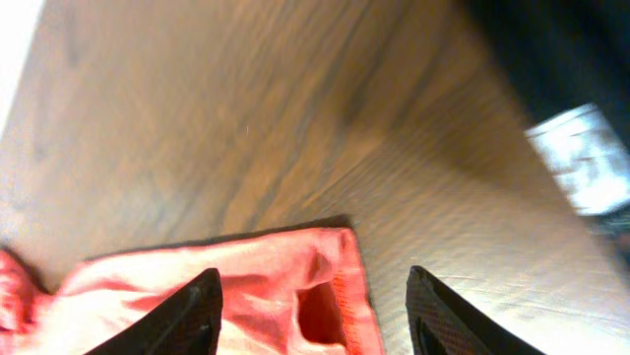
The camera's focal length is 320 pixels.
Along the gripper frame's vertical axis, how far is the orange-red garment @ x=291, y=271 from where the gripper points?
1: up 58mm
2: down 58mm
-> 2
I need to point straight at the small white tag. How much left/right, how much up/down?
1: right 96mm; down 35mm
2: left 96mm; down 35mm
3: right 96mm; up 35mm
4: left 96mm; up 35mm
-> 3
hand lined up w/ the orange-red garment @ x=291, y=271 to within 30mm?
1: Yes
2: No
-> 2
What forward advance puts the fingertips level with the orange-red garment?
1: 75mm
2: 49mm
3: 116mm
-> 1
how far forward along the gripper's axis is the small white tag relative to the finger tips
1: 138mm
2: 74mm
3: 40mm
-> 3
